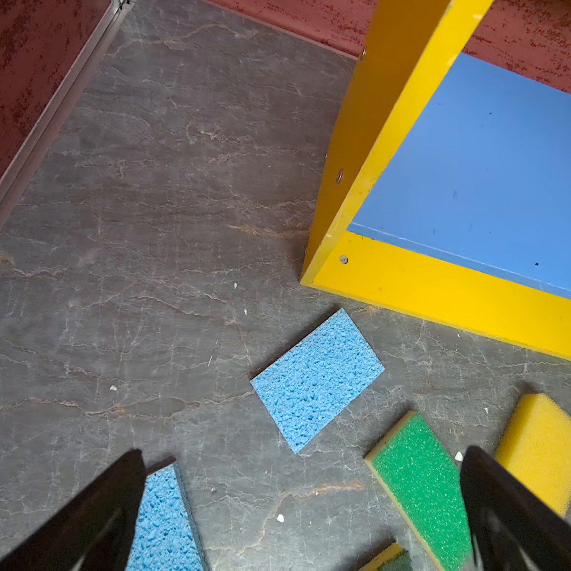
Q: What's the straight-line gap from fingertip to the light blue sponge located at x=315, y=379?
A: The gap is 23.0 centimeters.
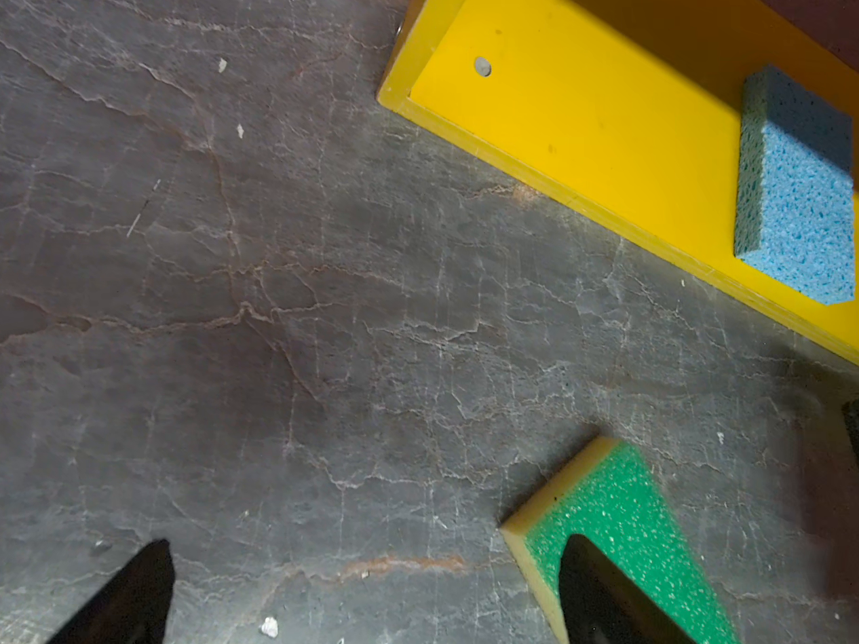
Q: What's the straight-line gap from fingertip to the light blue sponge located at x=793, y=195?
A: The gap is 31.3 centimeters.
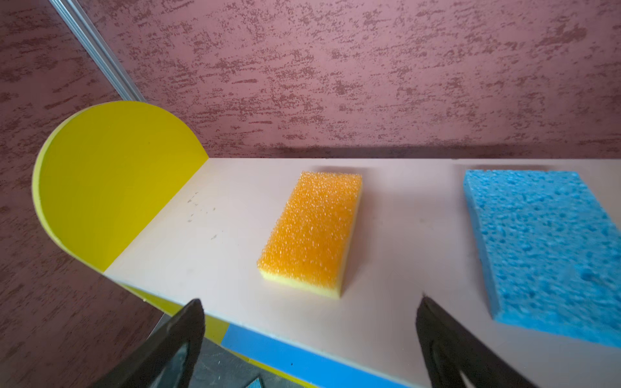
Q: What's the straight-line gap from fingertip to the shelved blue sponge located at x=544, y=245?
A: The gap is 16.6 centimeters.
